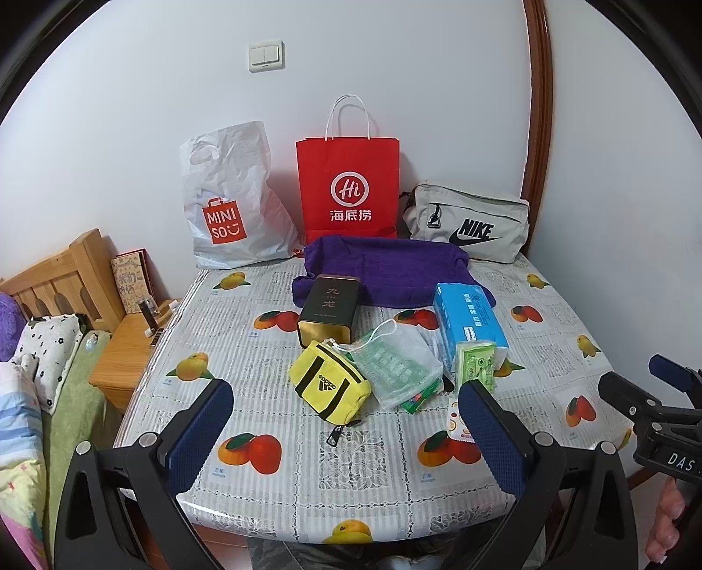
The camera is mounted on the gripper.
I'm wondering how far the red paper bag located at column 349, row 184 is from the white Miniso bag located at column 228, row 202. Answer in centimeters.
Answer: 26.5 cm
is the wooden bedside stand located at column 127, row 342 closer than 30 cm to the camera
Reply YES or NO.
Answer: NO
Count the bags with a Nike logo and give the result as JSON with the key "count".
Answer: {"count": 1}
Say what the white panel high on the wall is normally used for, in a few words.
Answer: Switching lights on and off
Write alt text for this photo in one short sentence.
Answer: A table with a fruit-patterned cloth holds several bags, boxes and a purple cloth beside a bed.
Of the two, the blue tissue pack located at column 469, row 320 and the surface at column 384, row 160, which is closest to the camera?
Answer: The blue tissue pack located at column 469, row 320
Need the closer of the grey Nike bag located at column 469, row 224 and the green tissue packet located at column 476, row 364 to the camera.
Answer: The green tissue packet
